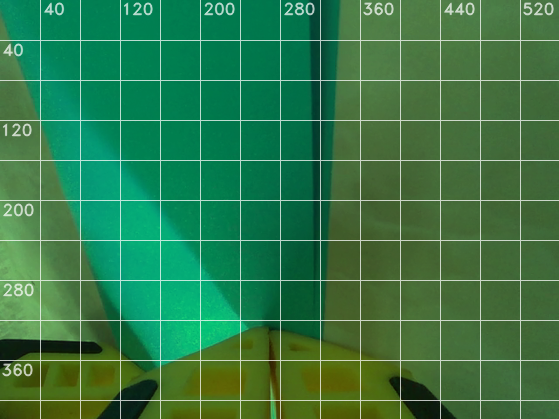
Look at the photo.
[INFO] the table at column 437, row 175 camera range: 49 millimetres
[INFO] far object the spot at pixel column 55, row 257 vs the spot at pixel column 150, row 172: the spot at pixel column 55, row 257
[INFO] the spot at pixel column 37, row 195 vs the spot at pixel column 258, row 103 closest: the spot at pixel column 258, row 103
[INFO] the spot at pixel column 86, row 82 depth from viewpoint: 90 millimetres
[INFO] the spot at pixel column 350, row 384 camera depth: 69 millimetres
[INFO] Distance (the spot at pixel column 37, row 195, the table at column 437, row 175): 154 millimetres
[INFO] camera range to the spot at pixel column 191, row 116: 73 millimetres
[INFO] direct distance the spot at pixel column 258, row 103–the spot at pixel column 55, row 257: 142 millimetres
